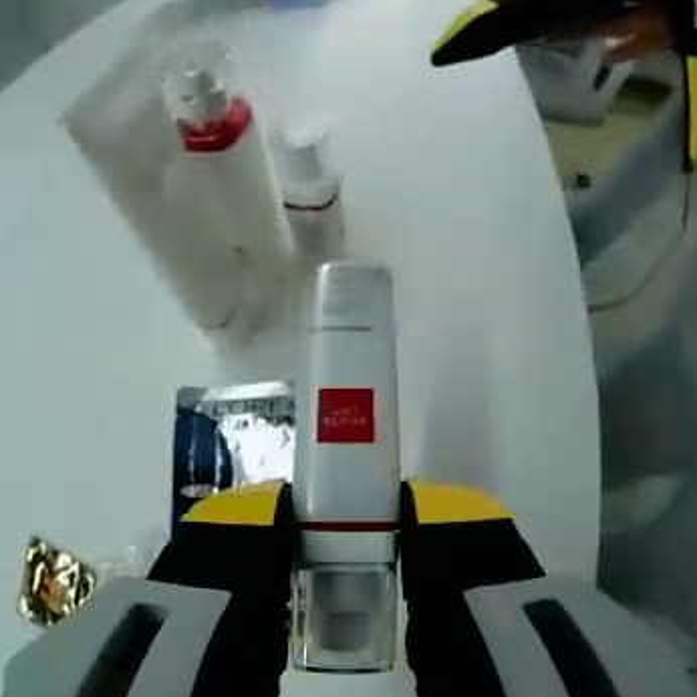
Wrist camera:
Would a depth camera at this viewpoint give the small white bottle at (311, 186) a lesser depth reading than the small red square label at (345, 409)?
No.
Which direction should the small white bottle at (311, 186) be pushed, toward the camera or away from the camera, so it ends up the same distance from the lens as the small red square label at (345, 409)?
Toward the camera.
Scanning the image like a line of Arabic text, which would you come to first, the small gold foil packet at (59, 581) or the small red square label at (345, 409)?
The small red square label.
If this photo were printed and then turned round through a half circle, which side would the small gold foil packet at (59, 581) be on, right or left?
Right.
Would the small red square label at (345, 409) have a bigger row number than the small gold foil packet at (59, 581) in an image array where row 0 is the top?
No.
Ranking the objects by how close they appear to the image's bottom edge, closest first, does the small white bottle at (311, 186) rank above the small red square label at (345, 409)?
No.
